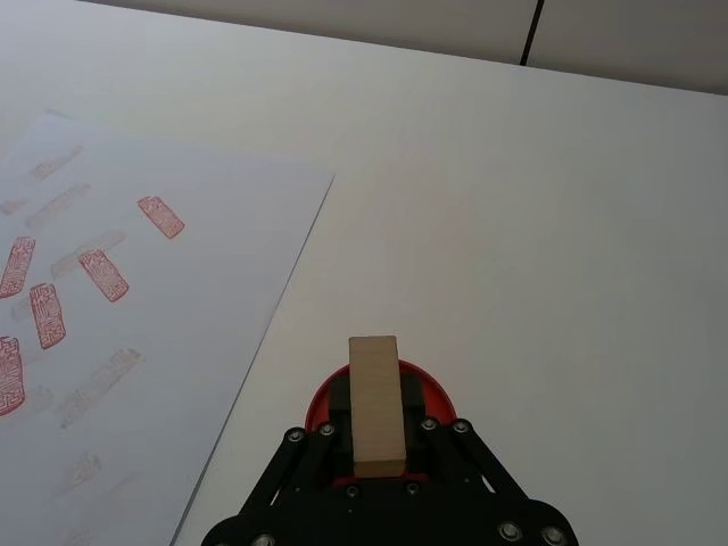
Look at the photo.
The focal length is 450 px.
The spot at <668, 125> nearer to the lens than the spot at <661, 425>? (yes/no) No
The spot at <394, 341> to the spot at <287, 455>, how far? No need to be exact. Don't use digits. Fifty-two millimetres
Find how much deeper the spot at <182, 448> is than the spot at <394, 341> in this image. No need to be exact. Don't use digits. Thirty-one millimetres
What depth does the camera see the spot at <116, 217> at? No need to be exact. Don't use digits. Two hundred fifty-seven millimetres
Estimate depth: the spot at <287, 455>. No need to be exact. Don't use digits. One hundred forty millimetres
The spot at <182, 448> from the spot at <661, 425>, distance? No need to be exact. Don't use digits. Two hundred seven millimetres
